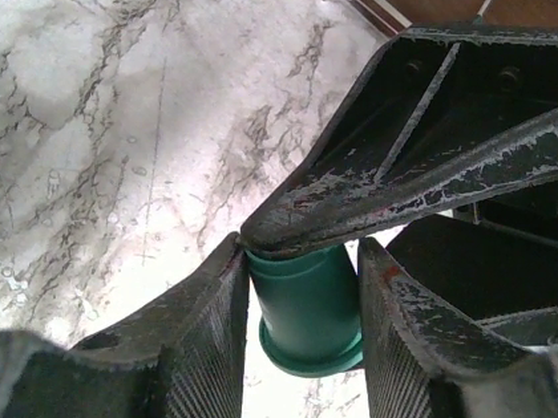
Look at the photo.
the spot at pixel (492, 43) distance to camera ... 5 inches.
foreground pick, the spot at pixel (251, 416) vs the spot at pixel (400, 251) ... The spot at pixel (400, 251).
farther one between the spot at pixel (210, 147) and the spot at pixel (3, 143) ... The spot at pixel (210, 147).
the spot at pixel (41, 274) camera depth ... 11 inches.
